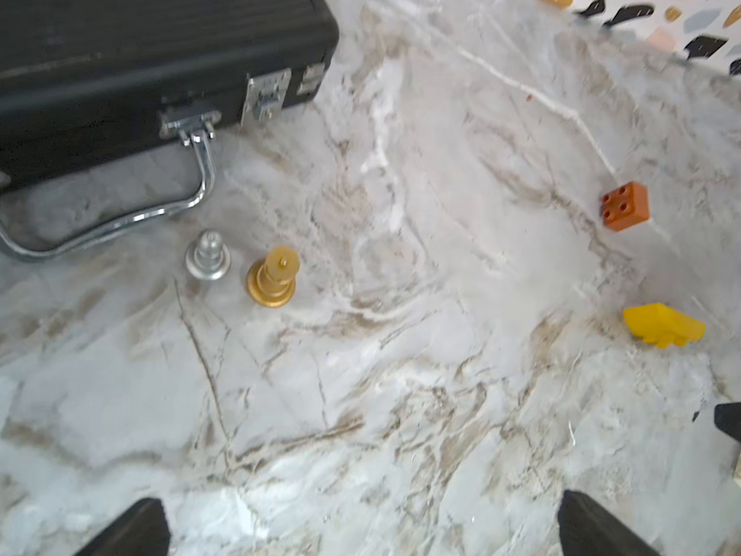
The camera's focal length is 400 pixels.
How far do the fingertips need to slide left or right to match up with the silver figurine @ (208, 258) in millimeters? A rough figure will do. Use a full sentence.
Measured sideways from the fingers, the position of the silver figurine @ (208, 258) is 85 mm to the left.
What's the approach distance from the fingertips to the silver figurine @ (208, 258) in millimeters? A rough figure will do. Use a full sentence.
For the fingertips to be even with the silver figurine @ (208, 258), the arm must advance 144 mm.
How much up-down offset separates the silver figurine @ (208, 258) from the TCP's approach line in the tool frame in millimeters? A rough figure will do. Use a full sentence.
In the gripper's frame, the silver figurine @ (208, 258) sits relative to its pointing line, up or down, at 2 mm up.
